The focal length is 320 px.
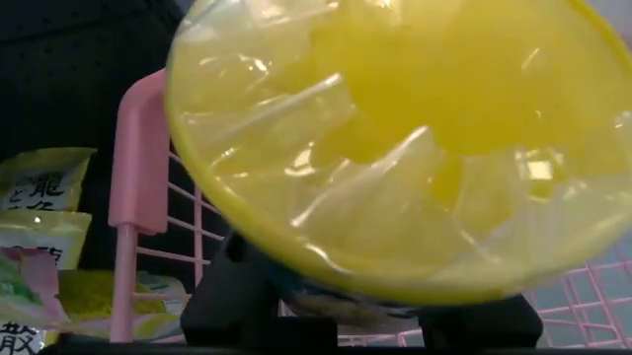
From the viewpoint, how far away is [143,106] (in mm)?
165

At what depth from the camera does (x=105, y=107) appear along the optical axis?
0.35 metres

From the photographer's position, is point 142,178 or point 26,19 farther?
point 26,19

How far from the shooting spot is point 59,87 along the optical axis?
316 millimetres

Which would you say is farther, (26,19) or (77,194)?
(77,194)

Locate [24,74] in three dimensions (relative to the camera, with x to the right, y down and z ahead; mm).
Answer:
(-265, -96, 298)

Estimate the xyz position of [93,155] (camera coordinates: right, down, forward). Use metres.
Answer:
(-0.284, -0.031, 0.418)

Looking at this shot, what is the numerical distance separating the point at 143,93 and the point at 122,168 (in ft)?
0.14

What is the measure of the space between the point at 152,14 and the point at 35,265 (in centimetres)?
18.9

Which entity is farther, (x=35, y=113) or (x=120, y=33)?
(x=35, y=113)

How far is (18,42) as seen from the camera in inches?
10.42

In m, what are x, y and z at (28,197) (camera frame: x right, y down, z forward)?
(-0.345, 0.022, 0.393)

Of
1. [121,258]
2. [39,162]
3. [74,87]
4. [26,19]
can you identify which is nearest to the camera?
[121,258]

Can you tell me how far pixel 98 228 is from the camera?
1.237 feet

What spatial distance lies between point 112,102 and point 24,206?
0.18 m

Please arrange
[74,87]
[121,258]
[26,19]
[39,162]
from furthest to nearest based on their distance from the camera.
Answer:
1. [39,162]
2. [74,87]
3. [26,19]
4. [121,258]

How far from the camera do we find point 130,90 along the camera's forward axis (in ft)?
0.55

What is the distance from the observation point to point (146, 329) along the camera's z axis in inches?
10.73

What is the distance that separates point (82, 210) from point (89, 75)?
17.3cm

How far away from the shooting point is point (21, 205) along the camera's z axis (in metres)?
0.39

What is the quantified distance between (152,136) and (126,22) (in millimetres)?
145

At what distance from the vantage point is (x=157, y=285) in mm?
331

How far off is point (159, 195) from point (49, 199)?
12.76 inches
